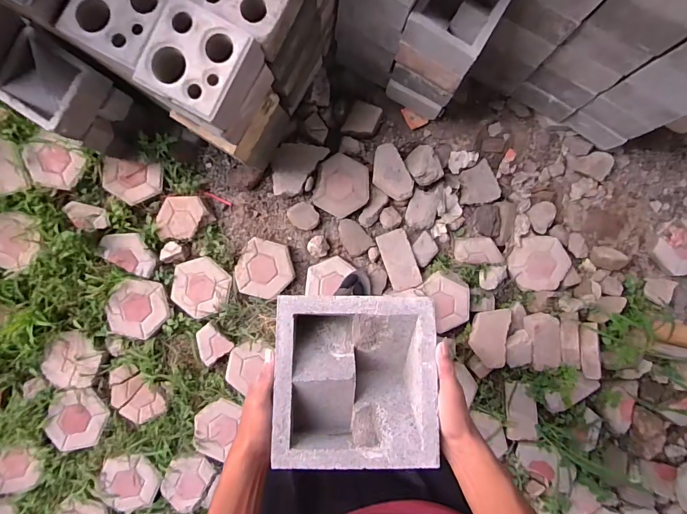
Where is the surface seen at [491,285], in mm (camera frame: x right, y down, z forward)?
(543, 103, 1349)

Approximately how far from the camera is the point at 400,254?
1312 mm

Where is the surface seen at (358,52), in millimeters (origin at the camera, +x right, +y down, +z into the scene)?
(47, -646, 1157)

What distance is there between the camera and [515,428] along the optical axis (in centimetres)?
139.9

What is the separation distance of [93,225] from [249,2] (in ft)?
2.943

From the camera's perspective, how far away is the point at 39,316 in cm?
119.2

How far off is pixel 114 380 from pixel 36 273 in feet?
1.441

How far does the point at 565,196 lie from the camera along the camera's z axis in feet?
4.501

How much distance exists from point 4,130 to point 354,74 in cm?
116.4

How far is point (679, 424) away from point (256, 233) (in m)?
1.888

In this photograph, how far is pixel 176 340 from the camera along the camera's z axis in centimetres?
129.9

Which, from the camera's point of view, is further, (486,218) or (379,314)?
(486,218)

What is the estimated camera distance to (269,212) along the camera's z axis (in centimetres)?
131.0

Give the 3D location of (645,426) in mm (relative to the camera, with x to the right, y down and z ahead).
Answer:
(1198, 675, 1460)

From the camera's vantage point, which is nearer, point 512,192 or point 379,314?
point 379,314

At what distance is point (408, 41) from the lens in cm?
100.2

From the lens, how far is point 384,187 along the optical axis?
1.273 meters

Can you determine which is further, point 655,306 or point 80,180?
point 655,306

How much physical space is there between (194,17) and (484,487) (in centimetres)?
96.3

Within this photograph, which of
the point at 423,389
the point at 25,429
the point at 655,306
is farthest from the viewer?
the point at 655,306

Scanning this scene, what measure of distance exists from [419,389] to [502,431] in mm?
1199

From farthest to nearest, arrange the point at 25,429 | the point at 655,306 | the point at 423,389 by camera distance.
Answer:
the point at 655,306, the point at 25,429, the point at 423,389

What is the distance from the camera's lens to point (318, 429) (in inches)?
18.96
